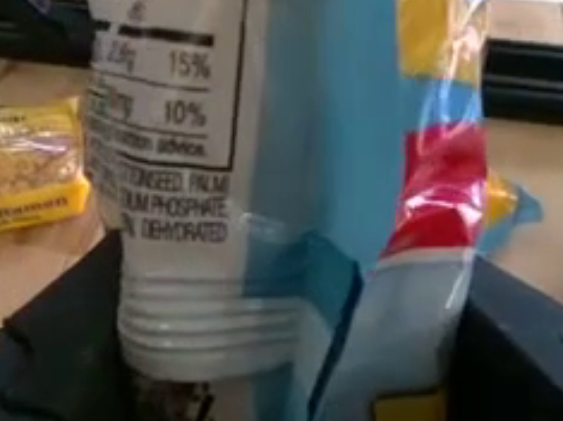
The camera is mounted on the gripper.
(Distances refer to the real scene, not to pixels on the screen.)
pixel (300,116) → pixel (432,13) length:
1.5 centimetres
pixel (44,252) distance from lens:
42.0 centimetres
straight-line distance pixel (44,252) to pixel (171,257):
36.7 centimetres
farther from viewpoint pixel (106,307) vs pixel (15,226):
pixel (15,226)
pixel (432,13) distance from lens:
7.0 centimetres
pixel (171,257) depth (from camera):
7.4 centimetres
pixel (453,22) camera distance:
7.2 centimetres
